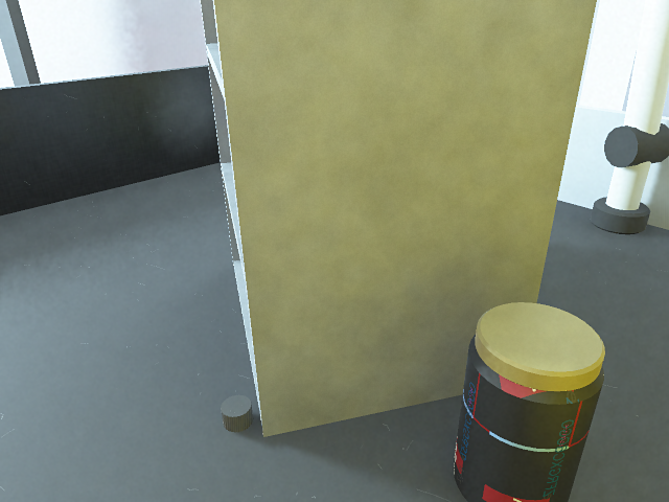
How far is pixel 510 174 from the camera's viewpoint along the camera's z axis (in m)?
0.38

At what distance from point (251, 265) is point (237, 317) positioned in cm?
25.3

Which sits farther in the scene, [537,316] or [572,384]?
[537,316]

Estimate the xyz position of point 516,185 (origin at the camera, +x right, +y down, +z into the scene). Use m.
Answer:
(0.140, -0.050, 0.384)

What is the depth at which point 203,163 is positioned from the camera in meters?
1.11

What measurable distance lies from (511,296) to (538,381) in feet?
0.49

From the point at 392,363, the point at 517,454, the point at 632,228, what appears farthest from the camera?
the point at 632,228

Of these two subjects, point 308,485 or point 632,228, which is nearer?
point 308,485

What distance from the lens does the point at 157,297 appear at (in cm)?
63.4

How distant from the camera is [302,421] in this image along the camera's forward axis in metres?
0.43

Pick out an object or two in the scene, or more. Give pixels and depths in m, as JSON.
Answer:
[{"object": "cap", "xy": [236, 413], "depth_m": 0.432}, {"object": "jar", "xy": [527, 404], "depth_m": 0.299}]

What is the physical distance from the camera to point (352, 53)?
12.18 inches

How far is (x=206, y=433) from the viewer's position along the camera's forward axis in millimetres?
436

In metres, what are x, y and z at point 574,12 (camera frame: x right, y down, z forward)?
(0.160, -0.159, 0.334)

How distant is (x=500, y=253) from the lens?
16.10 inches

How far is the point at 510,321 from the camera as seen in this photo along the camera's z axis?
0.34 m

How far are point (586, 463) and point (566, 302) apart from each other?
0.806 feet

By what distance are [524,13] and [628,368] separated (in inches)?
14.40
